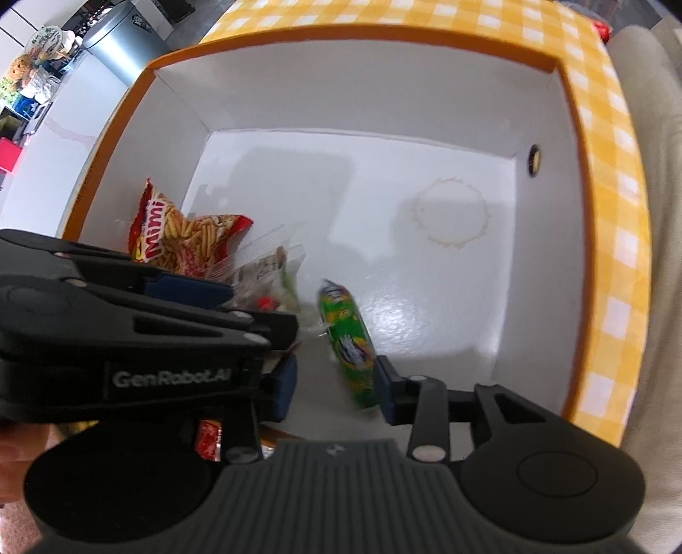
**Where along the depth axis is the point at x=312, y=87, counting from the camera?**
It's roughly 0.20 metres from the lens.

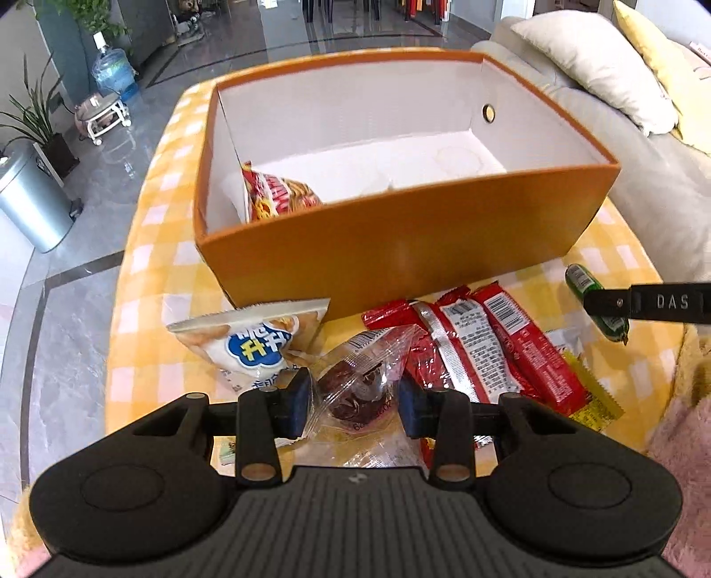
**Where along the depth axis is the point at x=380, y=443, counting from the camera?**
It's roughly 0.19 metres from the lens.

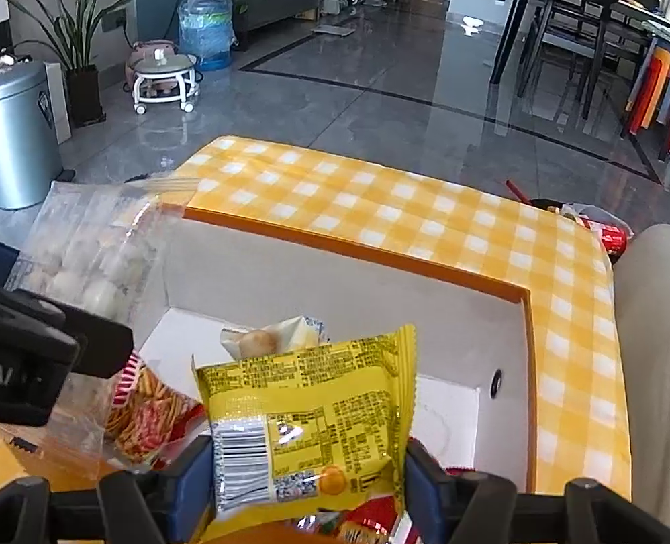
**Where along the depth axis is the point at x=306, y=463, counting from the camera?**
It's roughly 0.13 metres from the lens.

